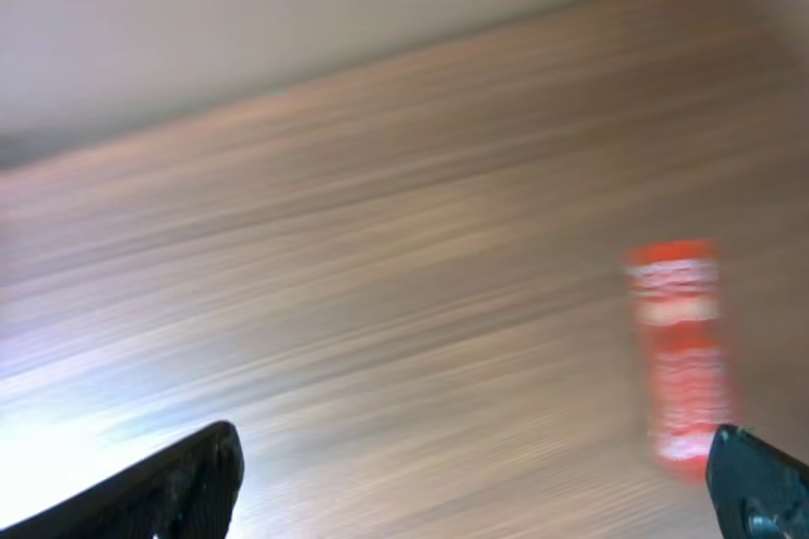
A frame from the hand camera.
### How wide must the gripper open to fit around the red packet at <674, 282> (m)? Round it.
0.05 metres or so.

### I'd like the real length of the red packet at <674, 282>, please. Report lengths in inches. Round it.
Maybe 6 inches.

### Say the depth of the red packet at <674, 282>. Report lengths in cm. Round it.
Around 33 centimetres.

